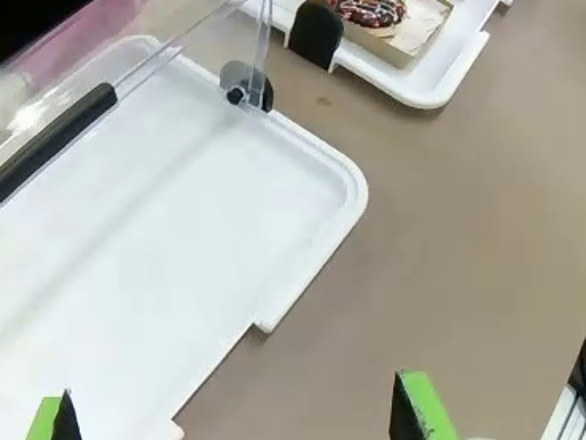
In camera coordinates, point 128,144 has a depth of 52.3 centimetres.
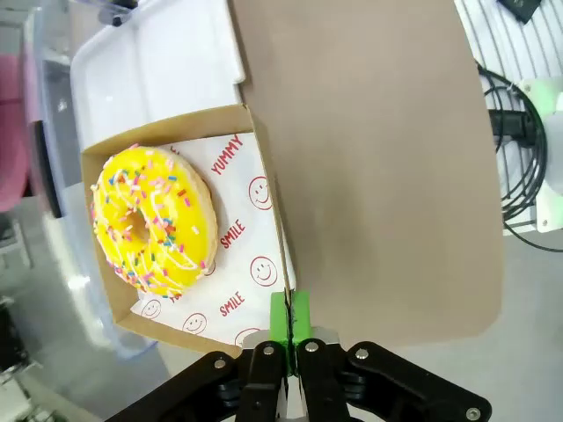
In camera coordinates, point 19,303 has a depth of 282.7 centimetres.
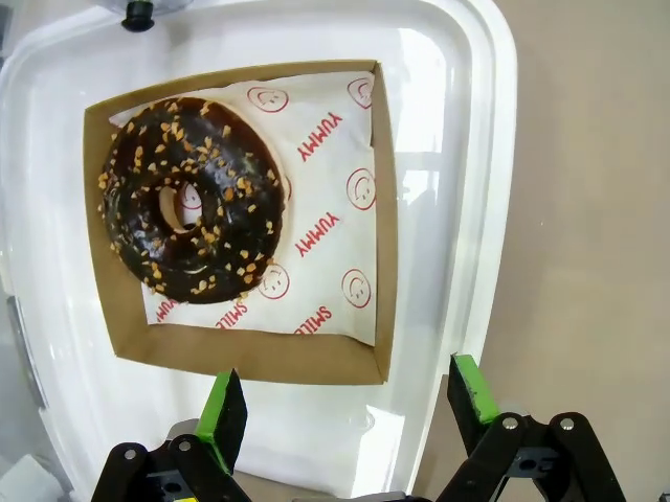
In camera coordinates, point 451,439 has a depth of 20.1 centimetres.
